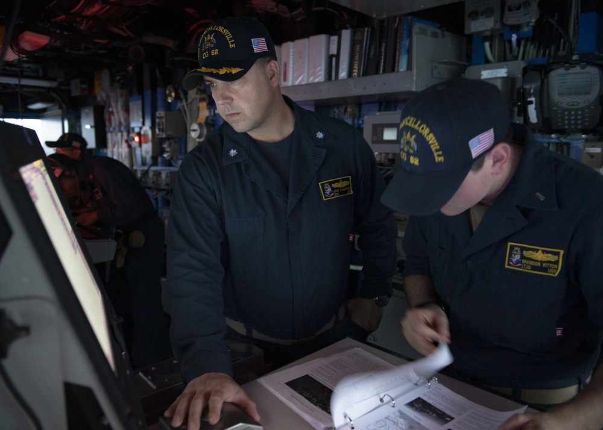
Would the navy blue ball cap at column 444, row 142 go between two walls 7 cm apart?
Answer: nope
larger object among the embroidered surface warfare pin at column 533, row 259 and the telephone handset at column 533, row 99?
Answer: telephone handset
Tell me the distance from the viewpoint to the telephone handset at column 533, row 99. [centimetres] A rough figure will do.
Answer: 217
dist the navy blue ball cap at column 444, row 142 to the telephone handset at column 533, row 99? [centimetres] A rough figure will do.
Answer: 129
